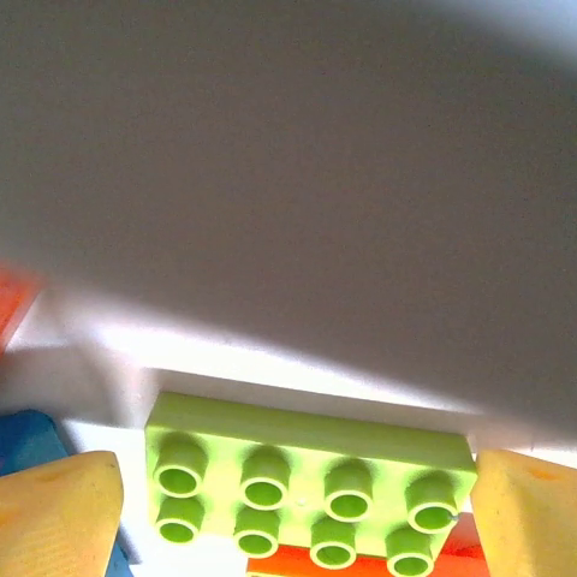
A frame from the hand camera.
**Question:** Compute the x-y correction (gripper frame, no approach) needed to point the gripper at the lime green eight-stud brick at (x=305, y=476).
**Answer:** right by 0.2 cm, then down by 0.2 cm

